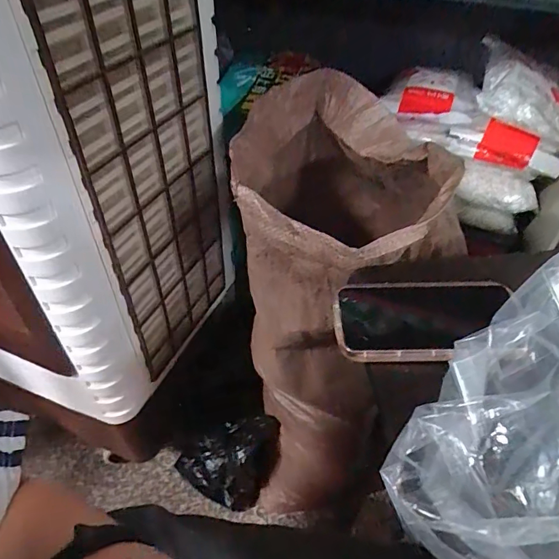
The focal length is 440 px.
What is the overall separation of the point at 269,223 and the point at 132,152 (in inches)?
8.78

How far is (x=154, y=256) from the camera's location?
0.674m

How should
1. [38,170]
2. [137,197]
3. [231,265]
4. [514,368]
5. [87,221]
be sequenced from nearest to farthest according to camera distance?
[514,368] → [38,170] → [87,221] → [137,197] → [231,265]

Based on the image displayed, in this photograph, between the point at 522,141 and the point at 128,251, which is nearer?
the point at 128,251

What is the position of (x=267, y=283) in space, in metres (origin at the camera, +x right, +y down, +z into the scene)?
(-0.015, 0.005, 0.563)

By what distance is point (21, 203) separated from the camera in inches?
18.00

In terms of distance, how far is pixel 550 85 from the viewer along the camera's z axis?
2.522ft

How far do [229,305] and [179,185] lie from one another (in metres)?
0.444

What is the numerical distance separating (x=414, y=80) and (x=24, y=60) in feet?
2.318

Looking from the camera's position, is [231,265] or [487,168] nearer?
[487,168]

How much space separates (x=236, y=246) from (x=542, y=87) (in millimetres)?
645

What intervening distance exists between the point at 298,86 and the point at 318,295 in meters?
0.360

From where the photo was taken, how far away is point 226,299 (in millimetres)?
1064

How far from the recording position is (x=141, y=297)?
69.0cm

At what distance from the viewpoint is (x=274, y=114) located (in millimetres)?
703

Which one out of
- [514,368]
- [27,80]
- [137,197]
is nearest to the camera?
[514,368]

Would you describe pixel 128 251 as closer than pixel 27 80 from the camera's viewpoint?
No

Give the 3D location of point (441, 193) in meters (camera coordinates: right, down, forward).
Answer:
(0.166, -0.088, 0.450)

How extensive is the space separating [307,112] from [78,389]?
1.894ft

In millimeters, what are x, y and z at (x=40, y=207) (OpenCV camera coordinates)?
(-254, -77, 469)

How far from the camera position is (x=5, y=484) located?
28.9 cm

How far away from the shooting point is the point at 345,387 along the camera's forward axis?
677 mm

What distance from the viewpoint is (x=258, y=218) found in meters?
0.481
